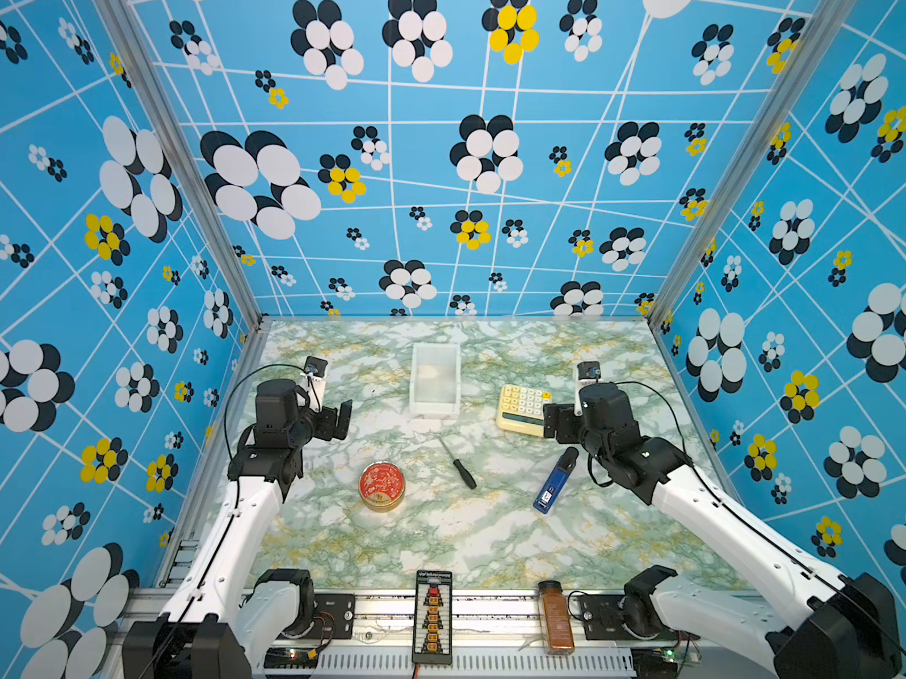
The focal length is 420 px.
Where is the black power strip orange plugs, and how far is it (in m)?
(432, 644), 0.705 m
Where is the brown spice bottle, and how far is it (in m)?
(556, 621), 0.709 m
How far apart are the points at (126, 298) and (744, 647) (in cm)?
106.7
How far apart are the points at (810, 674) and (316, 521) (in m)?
0.759
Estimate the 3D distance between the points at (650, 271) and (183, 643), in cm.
122.2
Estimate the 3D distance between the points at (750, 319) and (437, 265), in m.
0.729
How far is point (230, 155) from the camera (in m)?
0.903
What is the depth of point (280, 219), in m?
1.021
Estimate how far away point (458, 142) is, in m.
0.891
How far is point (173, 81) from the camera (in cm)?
79.4
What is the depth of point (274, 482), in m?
0.547
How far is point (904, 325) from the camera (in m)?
0.603
